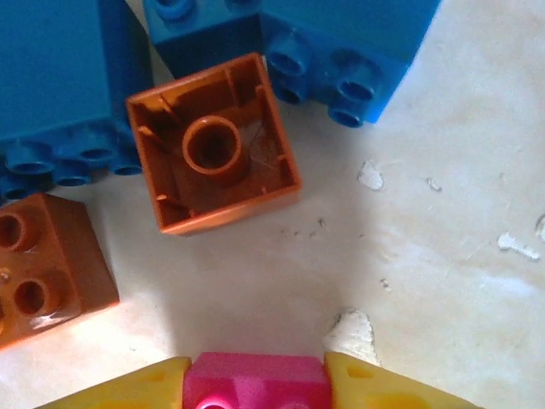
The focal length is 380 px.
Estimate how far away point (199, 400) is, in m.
0.08
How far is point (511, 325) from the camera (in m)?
0.09
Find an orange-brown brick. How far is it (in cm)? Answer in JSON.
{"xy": [24, 270], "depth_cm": 8.8}
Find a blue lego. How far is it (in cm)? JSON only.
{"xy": [54, 66], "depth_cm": 7.8}
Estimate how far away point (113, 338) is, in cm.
10.5
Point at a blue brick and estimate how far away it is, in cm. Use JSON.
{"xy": [342, 54], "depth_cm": 7.4}
